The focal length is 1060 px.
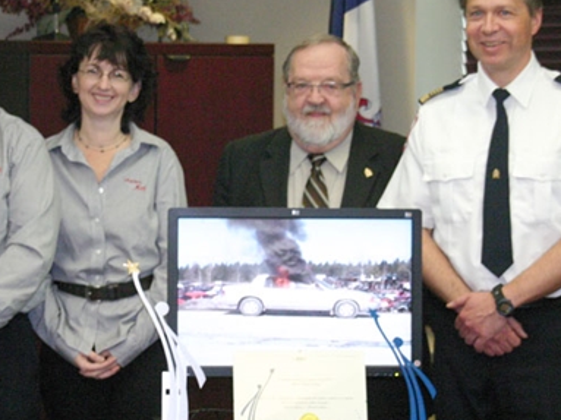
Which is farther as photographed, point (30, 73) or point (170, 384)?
point (30, 73)

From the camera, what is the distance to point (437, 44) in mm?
4419

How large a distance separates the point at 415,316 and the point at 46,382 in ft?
3.70

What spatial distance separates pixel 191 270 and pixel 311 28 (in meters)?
2.71

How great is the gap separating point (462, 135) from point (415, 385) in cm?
78

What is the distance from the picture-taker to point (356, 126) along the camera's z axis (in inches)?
116

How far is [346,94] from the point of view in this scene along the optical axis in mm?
2822

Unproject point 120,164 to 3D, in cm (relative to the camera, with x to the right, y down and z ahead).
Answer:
(-43, -12, 282)

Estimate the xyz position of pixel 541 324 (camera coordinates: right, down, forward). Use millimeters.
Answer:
(609, 267, 2515)

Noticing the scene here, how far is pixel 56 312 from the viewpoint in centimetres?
275

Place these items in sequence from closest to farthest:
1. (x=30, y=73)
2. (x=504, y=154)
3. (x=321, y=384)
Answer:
(x=321, y=384) < (x=504, y=154) < (x=30, y=73)

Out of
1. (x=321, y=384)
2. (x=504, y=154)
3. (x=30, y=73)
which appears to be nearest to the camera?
(x=321, y=384)

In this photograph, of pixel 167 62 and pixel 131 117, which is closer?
pixel 131 117

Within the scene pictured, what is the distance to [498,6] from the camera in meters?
2.54

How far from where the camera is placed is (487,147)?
8.51 ft

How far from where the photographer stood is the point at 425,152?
2.66 metres

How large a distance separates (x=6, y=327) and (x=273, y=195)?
78 centimetres

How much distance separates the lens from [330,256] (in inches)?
83.1

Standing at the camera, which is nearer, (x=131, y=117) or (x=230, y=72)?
(x=131, y=117)

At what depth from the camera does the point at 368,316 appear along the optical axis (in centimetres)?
212

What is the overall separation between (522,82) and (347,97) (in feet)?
1.52

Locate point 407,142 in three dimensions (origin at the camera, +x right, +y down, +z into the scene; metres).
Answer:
(0.33, -0.17, 2.74)

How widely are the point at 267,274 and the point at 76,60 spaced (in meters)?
1.09
